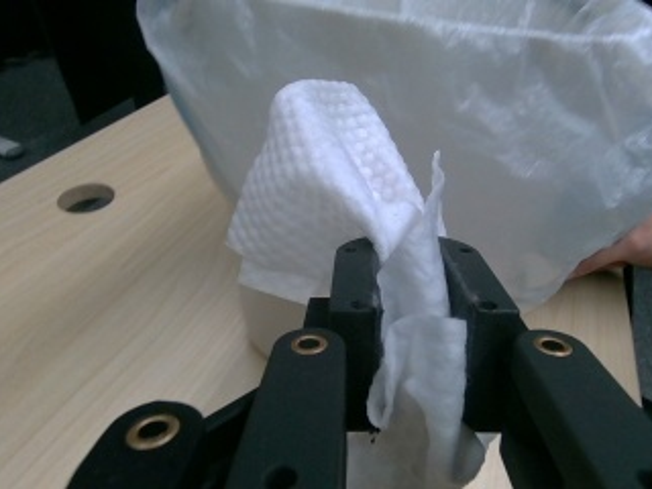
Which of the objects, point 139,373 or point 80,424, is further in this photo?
point 139,373

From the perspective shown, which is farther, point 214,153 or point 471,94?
point 214,153

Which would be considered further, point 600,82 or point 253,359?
point 253,359

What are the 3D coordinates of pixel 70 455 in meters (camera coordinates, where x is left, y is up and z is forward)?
(0.150, -0.124, 0.272)

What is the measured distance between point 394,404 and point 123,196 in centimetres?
44.2

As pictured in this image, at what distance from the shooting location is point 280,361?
0.067 meters

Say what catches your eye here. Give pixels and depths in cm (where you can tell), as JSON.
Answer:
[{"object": "clear bag", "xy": [563, 123]}, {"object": "towel", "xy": [331, 174], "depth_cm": 11.4}]

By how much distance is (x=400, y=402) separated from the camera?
0.078 metres

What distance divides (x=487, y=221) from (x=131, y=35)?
1.512 metres

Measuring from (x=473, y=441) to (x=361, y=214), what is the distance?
57mm

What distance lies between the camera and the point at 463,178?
6.82 inches

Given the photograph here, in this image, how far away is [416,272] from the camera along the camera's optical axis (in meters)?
0.093

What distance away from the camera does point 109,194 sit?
459 millimetres

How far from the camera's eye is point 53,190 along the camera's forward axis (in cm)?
46.0

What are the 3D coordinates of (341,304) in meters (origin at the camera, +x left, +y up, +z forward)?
(-0.003, -0.011, 0.079)

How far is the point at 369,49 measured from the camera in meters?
0.152

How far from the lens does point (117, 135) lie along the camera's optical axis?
545 millimetres
